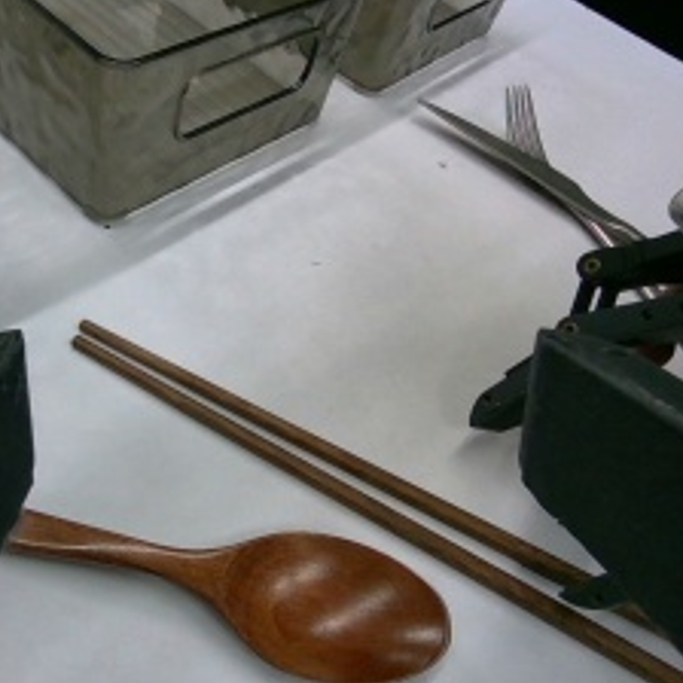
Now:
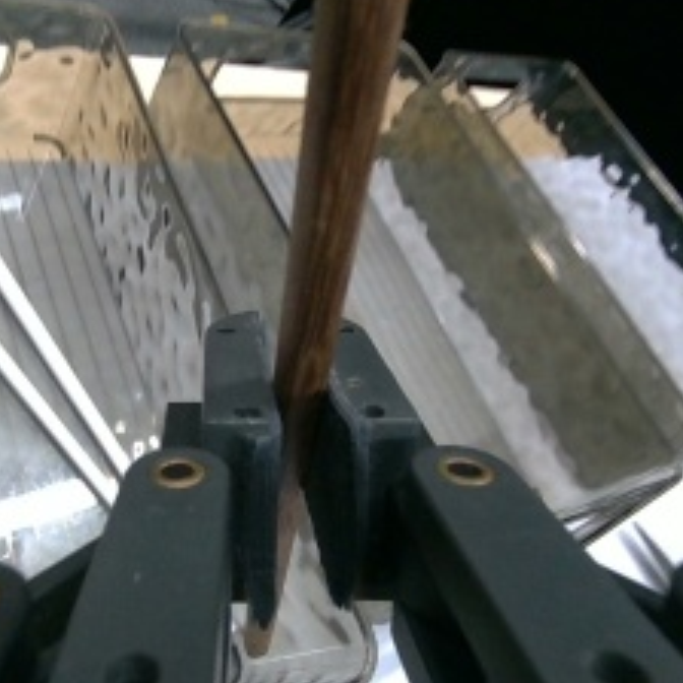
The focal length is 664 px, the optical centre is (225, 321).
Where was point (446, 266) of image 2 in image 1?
out of view
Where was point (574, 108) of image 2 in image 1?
out of view
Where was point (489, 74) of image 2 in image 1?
out of view
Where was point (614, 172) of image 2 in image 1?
out of view
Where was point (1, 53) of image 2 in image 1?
out of view
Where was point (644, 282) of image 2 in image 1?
out of view
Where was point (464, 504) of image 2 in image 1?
on the gripper
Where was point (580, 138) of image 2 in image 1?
out of view
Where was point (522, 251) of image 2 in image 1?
out of view
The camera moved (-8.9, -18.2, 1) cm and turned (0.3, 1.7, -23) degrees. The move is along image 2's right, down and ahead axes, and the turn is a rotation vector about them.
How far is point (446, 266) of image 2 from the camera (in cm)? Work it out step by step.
Same point in image 1: out of view, so can't triangulate
Depth ≈ 37.5 cm
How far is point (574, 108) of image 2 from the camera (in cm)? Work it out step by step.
Same point in image 1: out of view, so can't triangulate
Depth ≈ 47.5 cm
